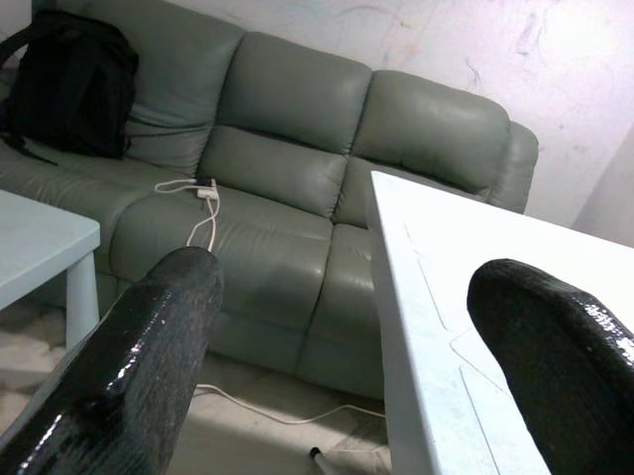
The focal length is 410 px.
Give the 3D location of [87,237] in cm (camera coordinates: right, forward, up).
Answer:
(-45.7, 78.2, 0.2)

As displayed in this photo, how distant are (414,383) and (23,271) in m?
0.684

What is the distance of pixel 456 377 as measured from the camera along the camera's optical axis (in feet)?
0.827

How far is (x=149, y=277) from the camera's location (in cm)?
7.9

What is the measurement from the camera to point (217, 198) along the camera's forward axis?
1080 millimetres

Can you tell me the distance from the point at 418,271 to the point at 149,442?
0.353 m

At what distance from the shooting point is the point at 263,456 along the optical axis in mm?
912

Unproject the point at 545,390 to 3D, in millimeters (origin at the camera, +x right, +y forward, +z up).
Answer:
(42, 75, -29)

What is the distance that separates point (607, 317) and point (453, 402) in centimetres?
18.2

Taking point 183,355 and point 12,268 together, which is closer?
point 183,355

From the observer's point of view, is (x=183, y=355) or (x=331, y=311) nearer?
(x=183, y=355)

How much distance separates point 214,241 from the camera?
92.2cm

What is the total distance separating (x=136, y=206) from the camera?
3.039ft

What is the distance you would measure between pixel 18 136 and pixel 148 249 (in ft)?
1.659

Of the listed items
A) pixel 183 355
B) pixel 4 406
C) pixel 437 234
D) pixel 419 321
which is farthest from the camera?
pixel 4 406

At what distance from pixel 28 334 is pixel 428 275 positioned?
1031 millimetres

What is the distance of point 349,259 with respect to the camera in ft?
3.283

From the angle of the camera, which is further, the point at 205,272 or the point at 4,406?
the point at 4,406

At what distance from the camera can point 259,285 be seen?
919mm

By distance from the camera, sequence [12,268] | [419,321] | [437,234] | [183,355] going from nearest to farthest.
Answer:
[183,355]
[419,321]
[437,234]
[12,268]

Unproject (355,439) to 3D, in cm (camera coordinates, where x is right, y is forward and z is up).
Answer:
(8.7, 102.4, -51.7)

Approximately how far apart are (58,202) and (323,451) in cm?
84.2

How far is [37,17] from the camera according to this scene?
1046mm
